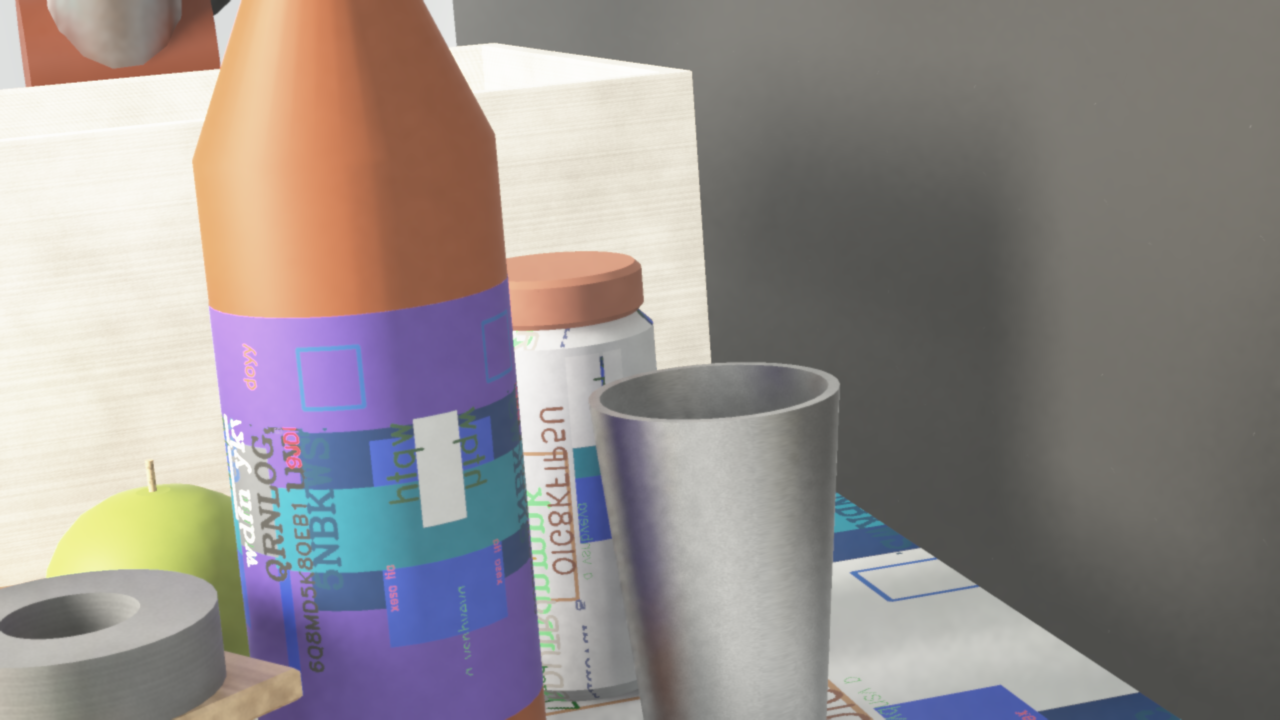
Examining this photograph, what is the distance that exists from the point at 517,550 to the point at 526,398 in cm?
9.7

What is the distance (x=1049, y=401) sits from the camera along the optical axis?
3.288 ft

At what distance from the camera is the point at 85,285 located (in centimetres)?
79.9

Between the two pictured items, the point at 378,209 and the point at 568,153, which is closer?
the point at 378,209

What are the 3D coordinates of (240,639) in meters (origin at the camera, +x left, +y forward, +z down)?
(0.124, 0.651, 0.087)

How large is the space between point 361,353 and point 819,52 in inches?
30.43

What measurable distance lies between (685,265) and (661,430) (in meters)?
0.354

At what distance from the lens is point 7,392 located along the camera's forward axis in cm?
79.7

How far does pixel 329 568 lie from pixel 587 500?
0.134 m

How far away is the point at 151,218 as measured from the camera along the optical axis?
80.3 centimetres

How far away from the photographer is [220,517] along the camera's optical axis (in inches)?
25.85

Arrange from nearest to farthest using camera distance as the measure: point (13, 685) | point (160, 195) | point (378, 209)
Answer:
1. point (13, 685)
2. point (378, 209)
3. point (160, 195)

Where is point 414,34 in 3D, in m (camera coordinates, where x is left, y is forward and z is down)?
(0.055, 0.507, -0.079)

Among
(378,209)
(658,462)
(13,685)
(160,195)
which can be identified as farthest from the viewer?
(160,195)

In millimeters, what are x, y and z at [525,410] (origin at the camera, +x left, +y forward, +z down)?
(34, 627, 15)

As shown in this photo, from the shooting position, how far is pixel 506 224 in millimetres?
851

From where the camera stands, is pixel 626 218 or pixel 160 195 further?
pixel 626 218

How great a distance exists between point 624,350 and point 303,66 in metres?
0.168

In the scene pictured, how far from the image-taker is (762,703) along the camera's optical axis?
553 mm

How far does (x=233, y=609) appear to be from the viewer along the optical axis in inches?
25.45

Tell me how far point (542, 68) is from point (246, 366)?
54.2cm

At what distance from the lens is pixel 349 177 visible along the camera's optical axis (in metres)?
0.492

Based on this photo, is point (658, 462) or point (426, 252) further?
point (658, 462)
